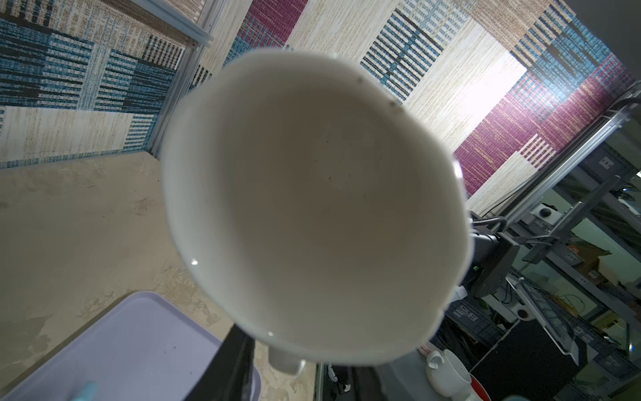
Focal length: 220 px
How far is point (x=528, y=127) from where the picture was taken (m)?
0.605
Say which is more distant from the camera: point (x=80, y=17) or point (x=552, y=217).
point (x=552, y=217)
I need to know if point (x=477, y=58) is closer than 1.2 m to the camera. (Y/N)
Y
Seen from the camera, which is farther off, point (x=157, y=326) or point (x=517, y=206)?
point (x=517, y=206)
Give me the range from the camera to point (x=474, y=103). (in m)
0.603
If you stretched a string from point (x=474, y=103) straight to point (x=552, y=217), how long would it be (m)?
0.362
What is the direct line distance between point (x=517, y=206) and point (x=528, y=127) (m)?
0.204
